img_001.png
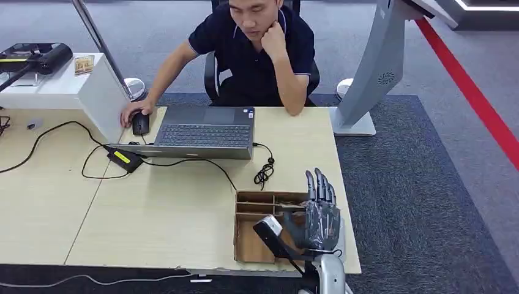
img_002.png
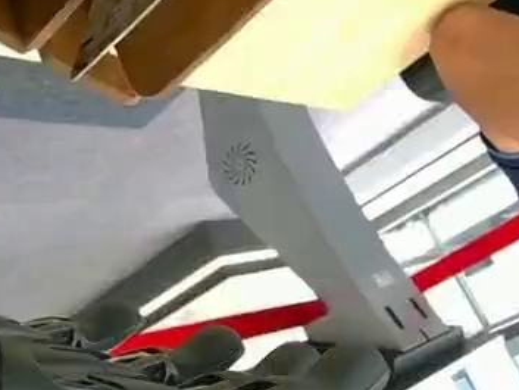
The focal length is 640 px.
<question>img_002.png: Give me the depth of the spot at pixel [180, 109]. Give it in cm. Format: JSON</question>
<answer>{"answer_cm": 205}</answer>
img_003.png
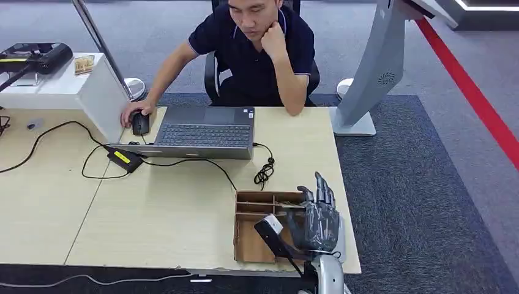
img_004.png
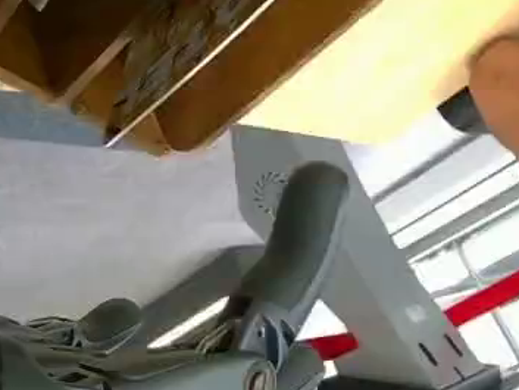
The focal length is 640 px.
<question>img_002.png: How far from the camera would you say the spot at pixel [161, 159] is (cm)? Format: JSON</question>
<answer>{"answer_cm": 235}</answer>
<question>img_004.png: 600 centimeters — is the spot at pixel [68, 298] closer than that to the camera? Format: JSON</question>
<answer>{"answer": true}</answer>
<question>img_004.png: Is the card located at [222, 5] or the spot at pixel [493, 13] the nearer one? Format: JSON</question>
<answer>{"answer": "card located at [222, 5]"}</answer>
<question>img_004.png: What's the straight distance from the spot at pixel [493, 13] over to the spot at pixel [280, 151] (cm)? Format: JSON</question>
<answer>{"answer_cm": 81}</answer>
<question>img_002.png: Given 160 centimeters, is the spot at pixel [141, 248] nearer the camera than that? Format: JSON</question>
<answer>{"answer": false}</answer>
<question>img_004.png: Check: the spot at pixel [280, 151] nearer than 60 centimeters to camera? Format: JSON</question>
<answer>{"answer": false}</answer>
